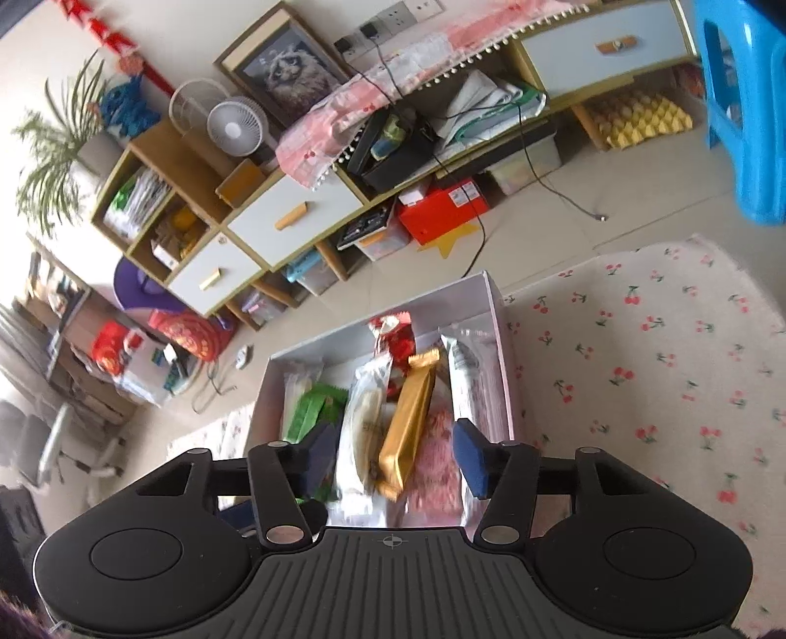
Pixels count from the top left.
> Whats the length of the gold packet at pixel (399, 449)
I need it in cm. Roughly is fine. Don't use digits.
Eleven centimetres.
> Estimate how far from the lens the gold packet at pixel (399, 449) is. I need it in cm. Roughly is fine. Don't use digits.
Twenty-three centimetres.
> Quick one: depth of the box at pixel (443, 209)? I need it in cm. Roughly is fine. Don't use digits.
Ninety-two centimetres.
